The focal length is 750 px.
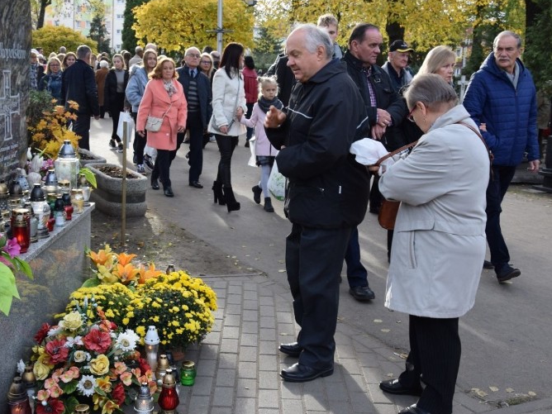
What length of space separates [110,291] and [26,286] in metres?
0.81

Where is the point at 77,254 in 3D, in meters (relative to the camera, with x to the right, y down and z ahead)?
(-1.42, 0.34, 5.28)

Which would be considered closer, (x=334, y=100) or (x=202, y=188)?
(x=334, y=100)

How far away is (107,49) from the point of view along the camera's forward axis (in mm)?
75042

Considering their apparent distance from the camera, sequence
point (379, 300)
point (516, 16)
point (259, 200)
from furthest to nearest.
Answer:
1. point (516, 16)
2. point (259, 200)
3. point (379, 300)

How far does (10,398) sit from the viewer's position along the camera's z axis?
372 cm

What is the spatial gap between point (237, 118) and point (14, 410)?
6803mm

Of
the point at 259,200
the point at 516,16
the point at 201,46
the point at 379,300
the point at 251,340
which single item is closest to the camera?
the point at 251,340

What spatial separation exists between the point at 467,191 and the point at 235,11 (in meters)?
28.9

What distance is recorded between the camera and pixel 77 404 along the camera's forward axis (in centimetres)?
390

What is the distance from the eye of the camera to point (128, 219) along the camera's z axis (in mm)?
8718

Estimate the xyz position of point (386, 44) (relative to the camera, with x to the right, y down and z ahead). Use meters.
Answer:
(3.71, -5.48, 25.24)

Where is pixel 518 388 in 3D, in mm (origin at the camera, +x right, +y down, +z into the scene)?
(1519, 1140, 4747)

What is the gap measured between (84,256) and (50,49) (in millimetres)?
36762

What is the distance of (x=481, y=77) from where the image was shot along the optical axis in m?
6.98

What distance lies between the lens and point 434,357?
4040mm

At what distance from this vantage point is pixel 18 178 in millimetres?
5160

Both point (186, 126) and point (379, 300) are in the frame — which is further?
point (186, 126)

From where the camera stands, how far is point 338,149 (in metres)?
4.30

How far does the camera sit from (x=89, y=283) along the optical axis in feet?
16.9

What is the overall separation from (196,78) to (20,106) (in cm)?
568

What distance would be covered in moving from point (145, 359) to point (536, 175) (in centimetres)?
1152
